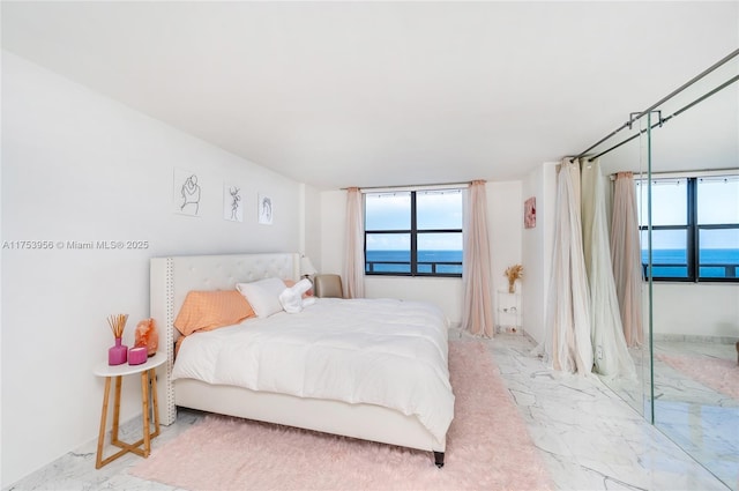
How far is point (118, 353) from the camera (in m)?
1.831
